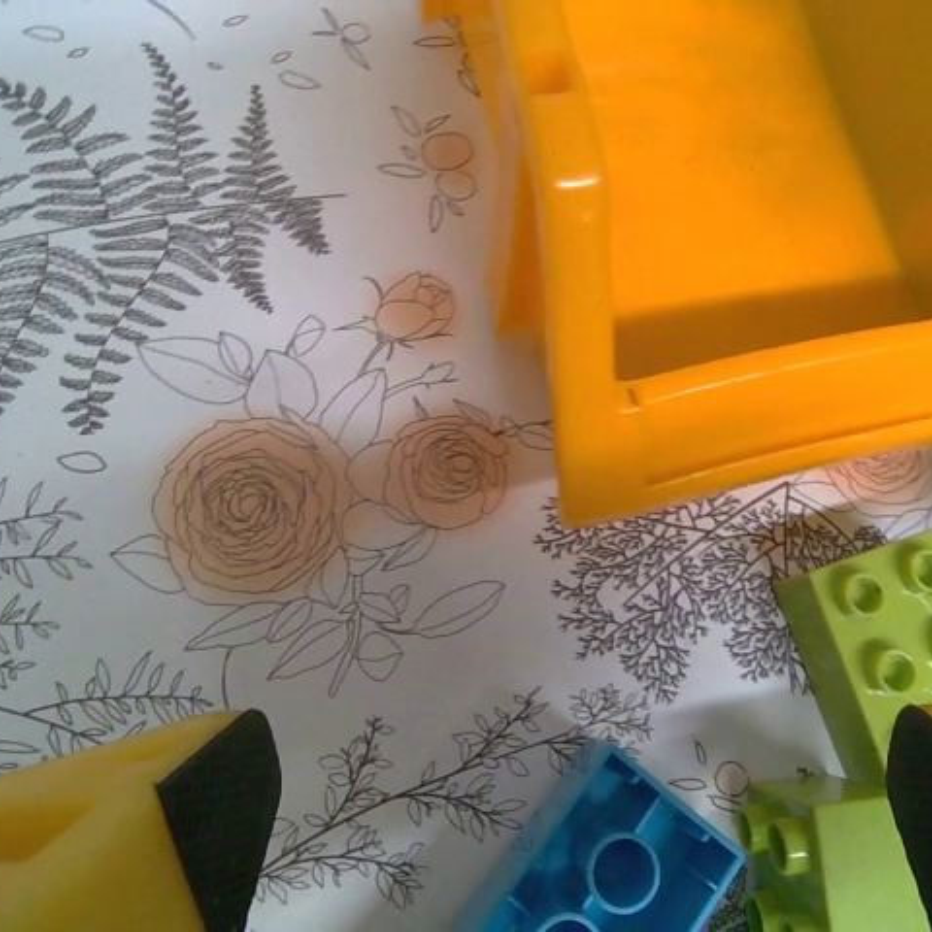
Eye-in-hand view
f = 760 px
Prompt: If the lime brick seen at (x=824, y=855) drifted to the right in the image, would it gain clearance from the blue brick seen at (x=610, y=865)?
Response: yes

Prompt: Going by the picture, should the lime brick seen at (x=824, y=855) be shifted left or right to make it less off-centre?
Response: left

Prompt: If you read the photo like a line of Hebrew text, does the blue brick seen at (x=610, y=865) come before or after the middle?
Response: before

